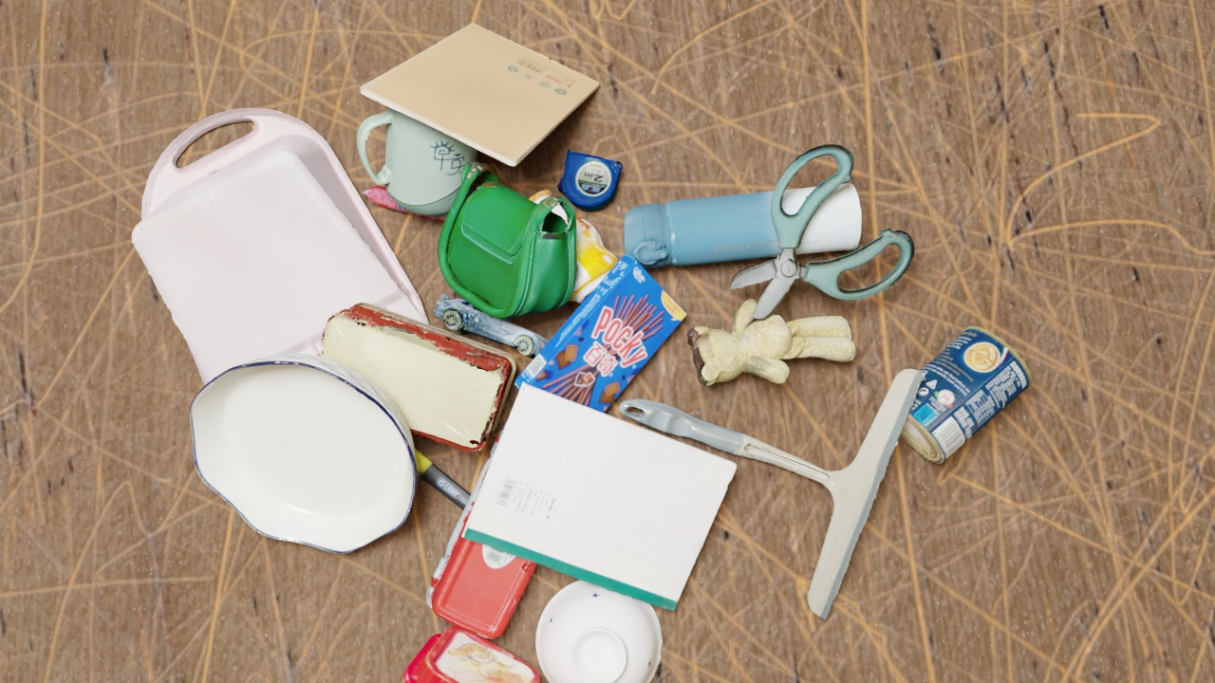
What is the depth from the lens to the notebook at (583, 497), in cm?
78.2
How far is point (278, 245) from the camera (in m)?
0.79
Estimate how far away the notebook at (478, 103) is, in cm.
80.0
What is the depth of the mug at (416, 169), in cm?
80.2
